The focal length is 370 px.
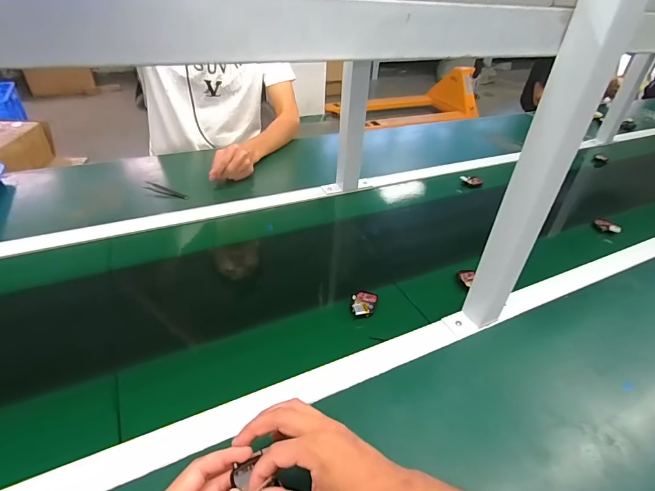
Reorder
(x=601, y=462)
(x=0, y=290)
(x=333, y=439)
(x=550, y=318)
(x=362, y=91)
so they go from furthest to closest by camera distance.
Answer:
(x=0, y=290) > (x=362, y=91) > (x=550, y=318) > (x=601, y=462) > (x=333, y=439)

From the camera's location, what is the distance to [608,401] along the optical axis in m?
0.461

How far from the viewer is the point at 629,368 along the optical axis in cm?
48.5

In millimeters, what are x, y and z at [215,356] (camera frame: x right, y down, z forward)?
(-171, 170, 585)

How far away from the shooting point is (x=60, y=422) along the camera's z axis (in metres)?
0.630

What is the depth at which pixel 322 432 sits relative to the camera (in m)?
0.319

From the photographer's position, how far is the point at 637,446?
1.335ft

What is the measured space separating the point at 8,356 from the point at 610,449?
127.3 cm

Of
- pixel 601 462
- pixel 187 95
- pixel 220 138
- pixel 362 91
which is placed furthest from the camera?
pixel 220 138

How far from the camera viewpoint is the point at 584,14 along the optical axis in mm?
321

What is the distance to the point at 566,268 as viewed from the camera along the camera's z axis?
0.798 m

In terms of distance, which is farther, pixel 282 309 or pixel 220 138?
pixel 282 309

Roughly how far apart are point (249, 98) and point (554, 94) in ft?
2.680

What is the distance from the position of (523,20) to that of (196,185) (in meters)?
0.910

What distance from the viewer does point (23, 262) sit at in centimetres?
125.6

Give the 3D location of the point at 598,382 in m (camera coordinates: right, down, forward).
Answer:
(0.362, 0.183, 0.480)

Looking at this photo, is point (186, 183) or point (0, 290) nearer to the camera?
point (186, 183)

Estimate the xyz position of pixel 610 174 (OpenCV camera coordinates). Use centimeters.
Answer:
(90.8, -22.9, 115.0)

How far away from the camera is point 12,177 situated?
0.809 m

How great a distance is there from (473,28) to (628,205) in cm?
118.7

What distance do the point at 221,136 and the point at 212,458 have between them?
881mm
